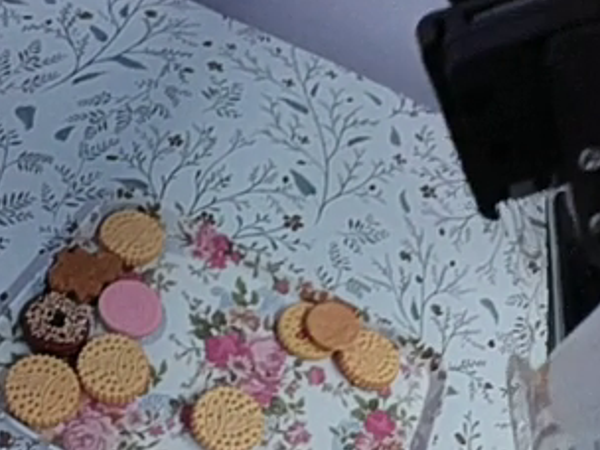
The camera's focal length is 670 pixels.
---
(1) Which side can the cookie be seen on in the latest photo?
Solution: left
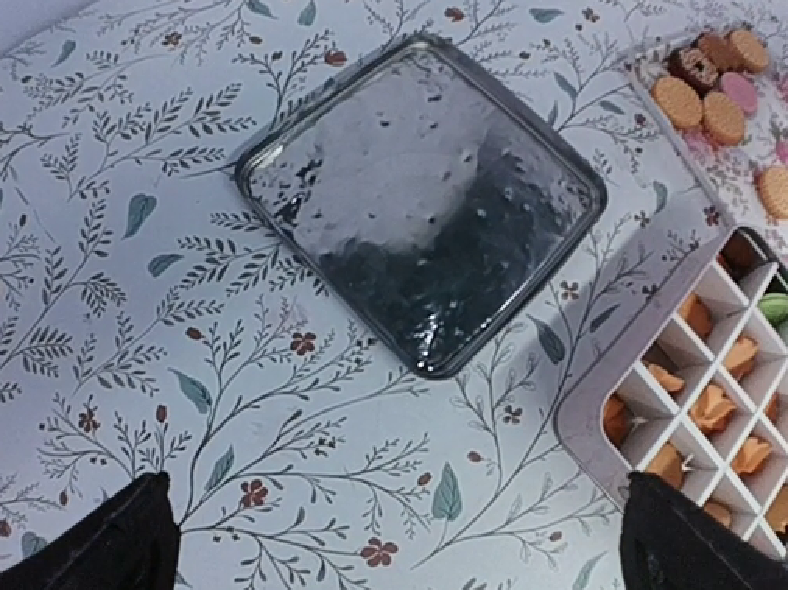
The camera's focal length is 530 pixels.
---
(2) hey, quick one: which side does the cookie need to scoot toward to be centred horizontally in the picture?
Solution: left
